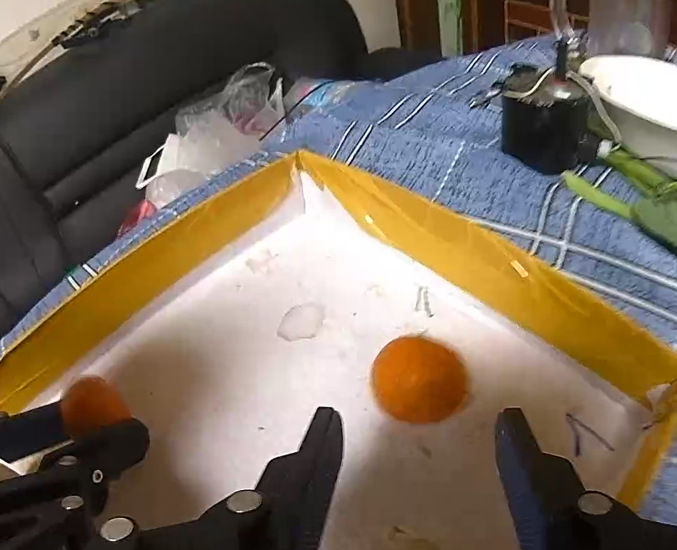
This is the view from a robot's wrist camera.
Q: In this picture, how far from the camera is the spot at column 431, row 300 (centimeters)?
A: 20.1 centimeters
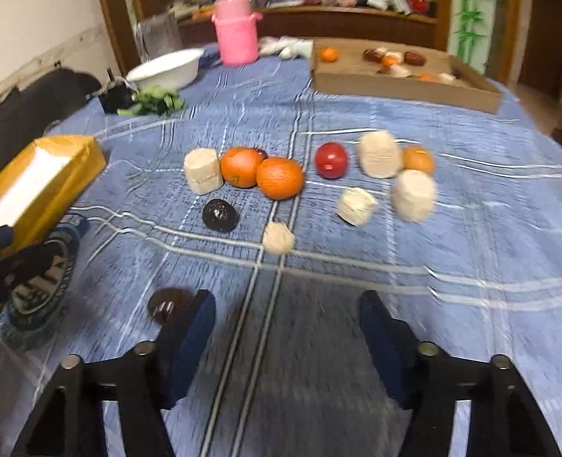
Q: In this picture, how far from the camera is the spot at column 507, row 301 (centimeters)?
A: 13.0 centimeters
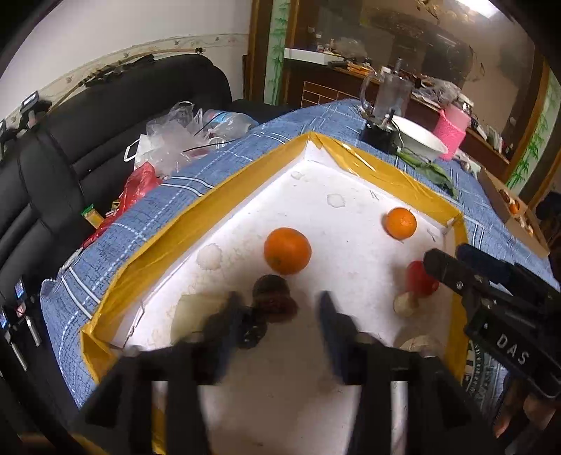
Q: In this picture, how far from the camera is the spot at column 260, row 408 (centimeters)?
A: 10.5 centimeters
